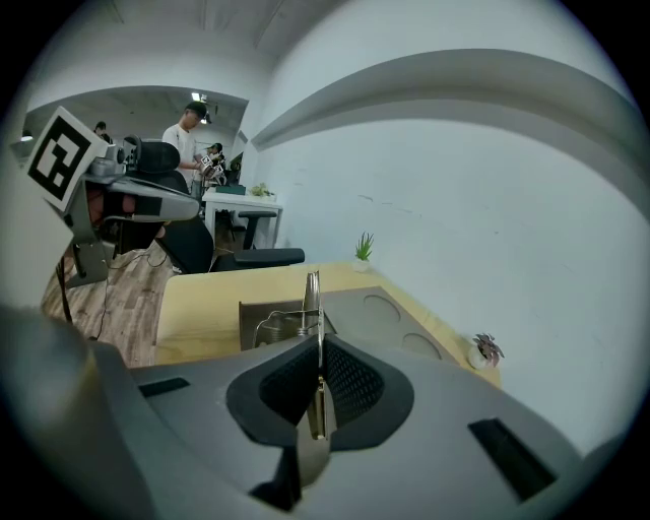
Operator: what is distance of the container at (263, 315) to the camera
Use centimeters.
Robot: It's 24.2 centimeters away.
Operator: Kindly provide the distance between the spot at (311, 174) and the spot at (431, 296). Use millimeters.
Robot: ~930 millimeters
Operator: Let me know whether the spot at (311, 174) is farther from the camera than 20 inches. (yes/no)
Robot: yes
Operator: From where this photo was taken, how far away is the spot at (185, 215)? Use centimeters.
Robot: Estimated at 14.0 centimeters.
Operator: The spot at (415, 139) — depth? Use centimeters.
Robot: Maybe 40.9 centimeters.
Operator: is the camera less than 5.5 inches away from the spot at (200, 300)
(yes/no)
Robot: no
